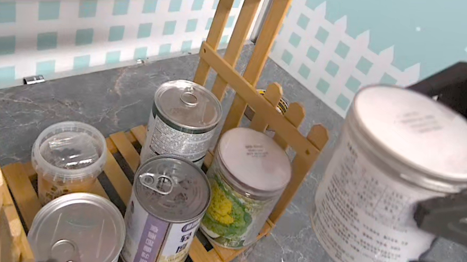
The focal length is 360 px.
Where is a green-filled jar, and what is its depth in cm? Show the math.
Pixel: (248, 173)
Endpoints: (208, 178), (276, 202)
Apparent size = sqrt((276 - 208)**2 + (202 - 178)**2) = 72 px
Physical size ~ 7.4 cm
Depth = focal length * physical size / apparent size = 360 * 7.4 / 72 = 37.0 cm
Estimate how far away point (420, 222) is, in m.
0.198
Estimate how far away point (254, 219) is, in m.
0.377
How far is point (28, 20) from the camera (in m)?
0.523
